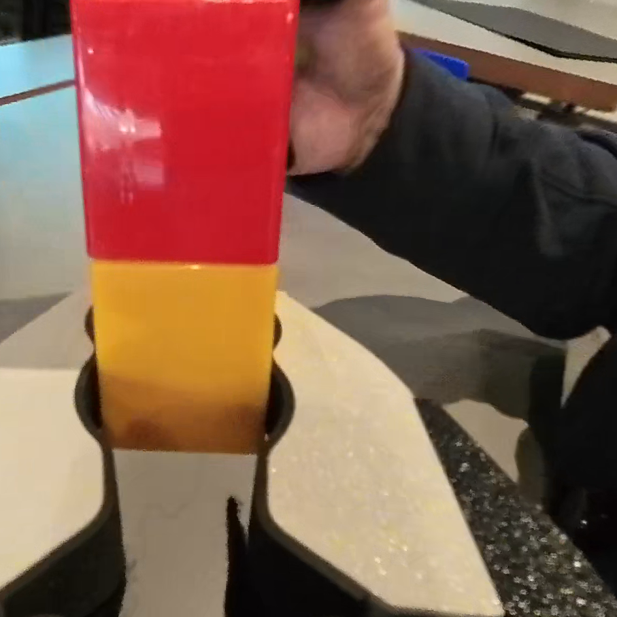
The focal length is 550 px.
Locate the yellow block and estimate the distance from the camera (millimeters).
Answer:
(185, 360), 92 millimeters

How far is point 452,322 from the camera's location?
1.393 ft

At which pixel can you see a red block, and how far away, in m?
[185,134], 0.078 m

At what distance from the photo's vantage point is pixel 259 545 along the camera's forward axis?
73 mm

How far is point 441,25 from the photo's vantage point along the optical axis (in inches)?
36.12

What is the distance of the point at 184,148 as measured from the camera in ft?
0.259

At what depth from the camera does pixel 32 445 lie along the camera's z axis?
7.5cm

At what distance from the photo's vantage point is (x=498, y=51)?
81.3 cm

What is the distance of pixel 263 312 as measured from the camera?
9.2 cm

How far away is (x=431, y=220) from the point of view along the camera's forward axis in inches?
11.48
